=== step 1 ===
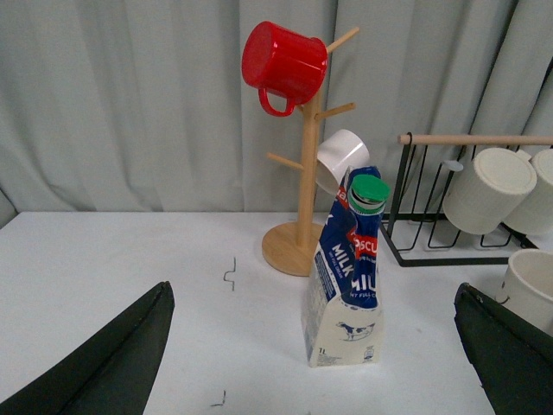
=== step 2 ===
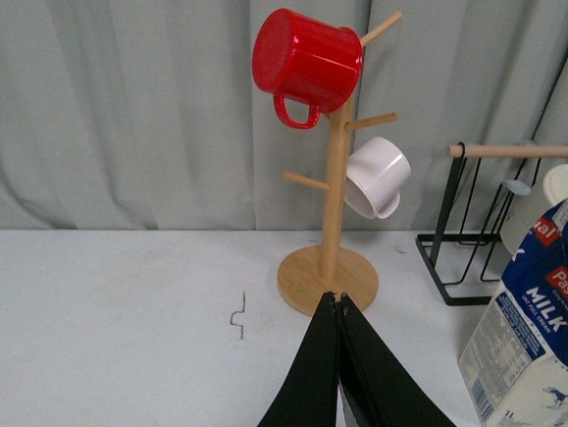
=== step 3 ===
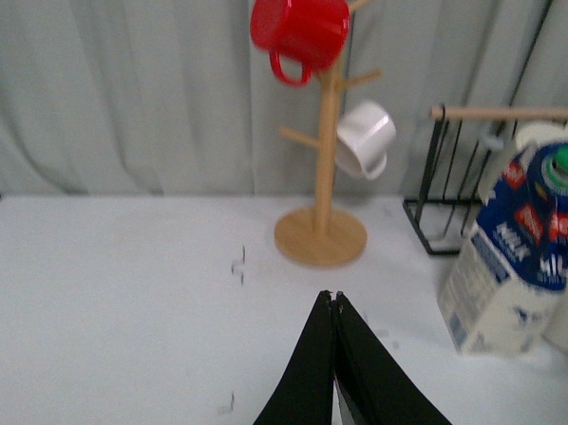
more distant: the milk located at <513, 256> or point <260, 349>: Point <260, 349>.
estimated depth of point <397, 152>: 56cm.
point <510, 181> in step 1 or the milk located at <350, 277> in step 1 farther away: Point <510, 181> in step 1.
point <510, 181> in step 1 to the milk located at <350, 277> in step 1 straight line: 26cm.
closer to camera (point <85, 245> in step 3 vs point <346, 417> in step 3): Point <346, 417> in step 3.
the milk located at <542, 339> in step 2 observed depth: 28cm.
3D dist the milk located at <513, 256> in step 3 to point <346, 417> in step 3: 30cm.
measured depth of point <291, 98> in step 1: 38cm.
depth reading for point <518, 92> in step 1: 49cm.
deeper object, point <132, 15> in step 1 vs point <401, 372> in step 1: Point <132, 15> in step 1.
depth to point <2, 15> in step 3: 44cm.
